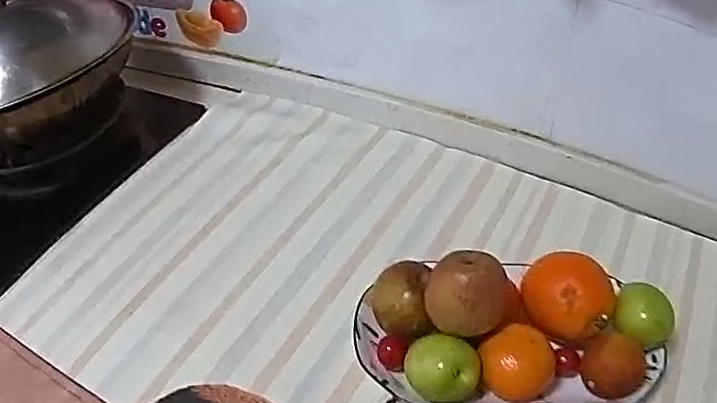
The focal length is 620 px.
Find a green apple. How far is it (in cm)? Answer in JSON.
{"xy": [441, 363], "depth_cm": 45.5}
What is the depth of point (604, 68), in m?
0.587
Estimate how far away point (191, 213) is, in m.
0.655
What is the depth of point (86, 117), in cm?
65.2
